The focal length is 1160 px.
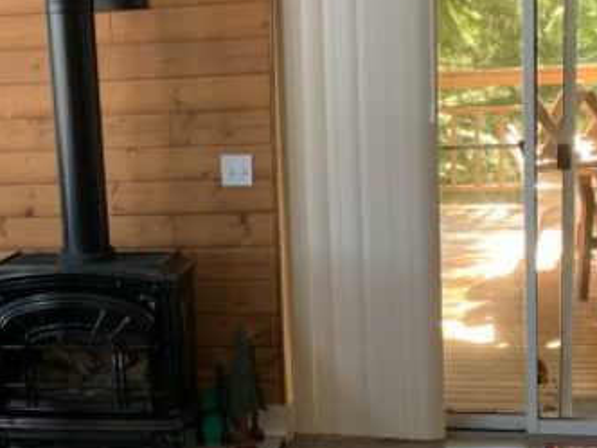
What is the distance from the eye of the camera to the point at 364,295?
4.27 metres

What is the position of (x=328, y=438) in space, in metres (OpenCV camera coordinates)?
(0.11, 0.80, 4.39)

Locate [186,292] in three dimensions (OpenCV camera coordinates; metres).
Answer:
(-0.39, 0.24, 3.98)

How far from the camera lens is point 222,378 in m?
4.17

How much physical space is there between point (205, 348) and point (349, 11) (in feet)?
4.39

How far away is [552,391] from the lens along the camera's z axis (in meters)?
4.43

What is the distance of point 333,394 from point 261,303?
455 millimetres

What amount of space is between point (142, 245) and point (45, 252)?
365mm

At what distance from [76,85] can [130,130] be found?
1.40ft

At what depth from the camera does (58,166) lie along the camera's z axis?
12.9ft

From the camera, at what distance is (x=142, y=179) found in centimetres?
425

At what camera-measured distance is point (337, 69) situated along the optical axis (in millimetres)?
4135

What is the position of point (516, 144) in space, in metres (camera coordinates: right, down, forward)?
(0.78, -0.28, 4.26)

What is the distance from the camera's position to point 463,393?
4.54m

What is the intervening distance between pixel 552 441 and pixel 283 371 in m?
1.01

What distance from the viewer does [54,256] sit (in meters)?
4.04

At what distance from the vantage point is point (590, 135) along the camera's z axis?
427 cm

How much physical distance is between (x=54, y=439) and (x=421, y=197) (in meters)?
1.54
